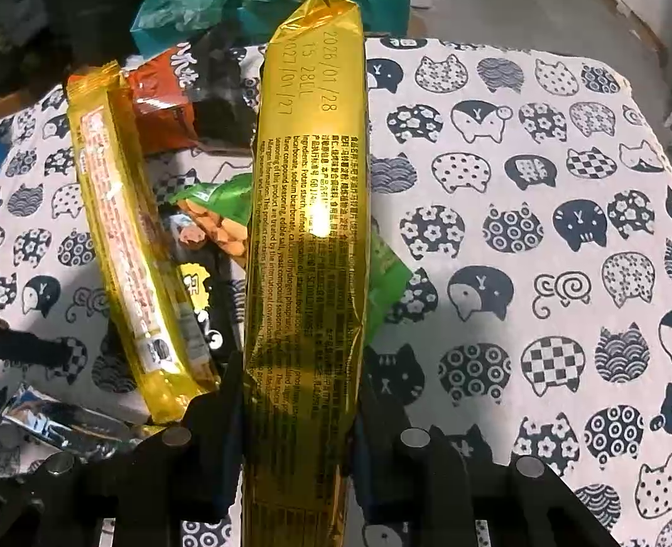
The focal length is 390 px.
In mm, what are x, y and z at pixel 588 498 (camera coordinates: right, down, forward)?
(138, 119, 148)

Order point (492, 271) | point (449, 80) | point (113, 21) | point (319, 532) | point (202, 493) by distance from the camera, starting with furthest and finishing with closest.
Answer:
1. point (113, 21)
2. point (449, 80)
3. point (492, 271)
4. point (319, 532)
5. point (202, 493)

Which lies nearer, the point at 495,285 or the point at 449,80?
the point at 495,285

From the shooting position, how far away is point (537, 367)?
0.628ft

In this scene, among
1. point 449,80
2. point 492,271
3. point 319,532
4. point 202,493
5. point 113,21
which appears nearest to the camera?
point 202,493

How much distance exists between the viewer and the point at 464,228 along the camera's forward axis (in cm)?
23.2

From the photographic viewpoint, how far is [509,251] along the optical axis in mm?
222

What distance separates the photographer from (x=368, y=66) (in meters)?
0.276

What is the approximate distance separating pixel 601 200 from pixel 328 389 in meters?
0.238

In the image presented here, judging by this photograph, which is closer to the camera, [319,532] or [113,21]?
[319,532]

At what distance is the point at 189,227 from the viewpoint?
217mm

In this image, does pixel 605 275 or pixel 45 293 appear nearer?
pixel 605 275

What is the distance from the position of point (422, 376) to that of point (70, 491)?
0.575 ft

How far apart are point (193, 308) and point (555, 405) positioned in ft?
0.679

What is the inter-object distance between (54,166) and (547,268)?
0.400m

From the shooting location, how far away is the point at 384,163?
0.257 metres

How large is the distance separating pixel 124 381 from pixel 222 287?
8.6cm

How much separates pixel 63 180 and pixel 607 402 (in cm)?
43.2

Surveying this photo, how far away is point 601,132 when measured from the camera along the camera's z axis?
234 mm

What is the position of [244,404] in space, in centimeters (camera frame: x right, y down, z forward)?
(-2.2, 3.3, 9.2)

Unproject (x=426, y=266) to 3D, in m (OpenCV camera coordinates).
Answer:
(0.054, -0.004, 0.226)

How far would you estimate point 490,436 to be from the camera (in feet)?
0.587

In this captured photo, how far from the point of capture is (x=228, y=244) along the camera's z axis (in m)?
0.205
